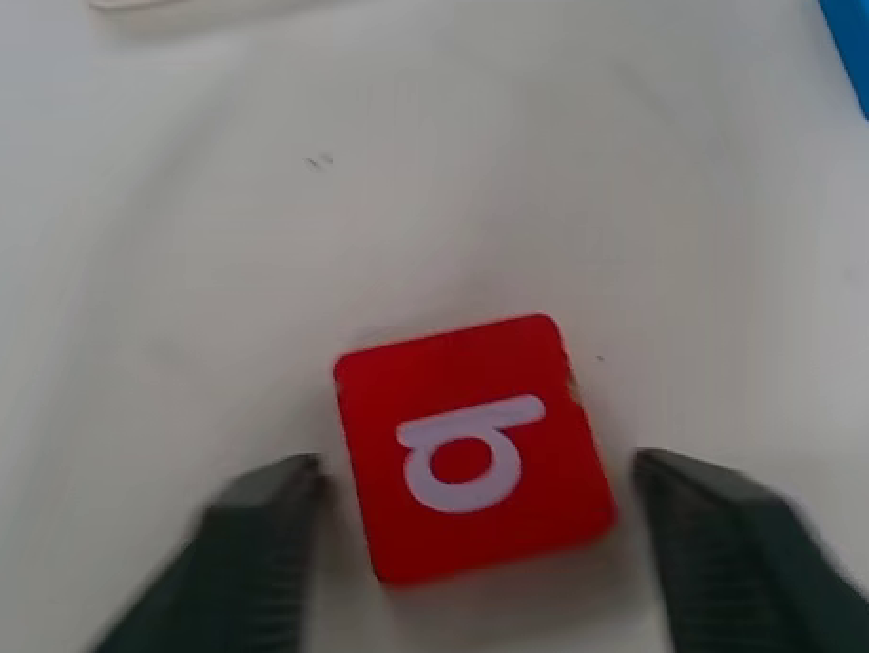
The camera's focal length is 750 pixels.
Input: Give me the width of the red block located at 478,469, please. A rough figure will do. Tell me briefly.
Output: 31 mm wide.
